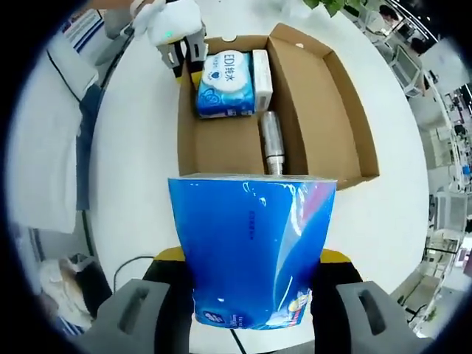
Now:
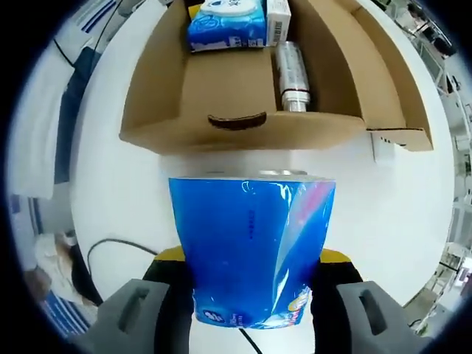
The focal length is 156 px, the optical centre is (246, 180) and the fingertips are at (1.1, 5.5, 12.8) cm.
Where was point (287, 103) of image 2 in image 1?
[270, 165]
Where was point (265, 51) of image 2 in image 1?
[254, 117]
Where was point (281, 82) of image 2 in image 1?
[266, 149]
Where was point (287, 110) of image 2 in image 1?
[270, 171]
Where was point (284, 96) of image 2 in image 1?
[268, 160]
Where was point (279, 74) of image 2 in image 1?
[264, 142]
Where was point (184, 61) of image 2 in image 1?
[194, 124]
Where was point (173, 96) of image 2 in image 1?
[188, 152]
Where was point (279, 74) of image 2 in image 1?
[264, 141]
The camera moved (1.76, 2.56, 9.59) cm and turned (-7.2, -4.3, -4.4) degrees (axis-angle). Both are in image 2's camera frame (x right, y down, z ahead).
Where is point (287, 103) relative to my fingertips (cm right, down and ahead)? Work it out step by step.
Same point in image 1: (270, 165)
Lens distortion: too large to triangulate
Estimated depth ~ 13.4 cm
Right of the camera ~ 4.0 cm
Down from the camera ~ -7.4 cm
Offset = (right, down, depth) - fingertips = (4.0, -7.4, 13.4) - (1.1, 5.5, 12.8) = (2.9, -12.9, 0.6) cm
Between the fingers? no
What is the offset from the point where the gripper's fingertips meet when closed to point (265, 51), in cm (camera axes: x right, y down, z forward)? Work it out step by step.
Same point in image 1: (254, 117)
Lens distortion: too large to triangulate
Estimated depth ~ 15.3 cm
Right of the camera ~ 2.6 cm
Down from the camera ~ -17.1 cm
Offset = (right, down, depth) - fingertips = (2.6, -17.1, 15.3) - (1.1, 5.5, 12.8) = (1.5, -22.6, 2.5) cm
Between the fingers? no
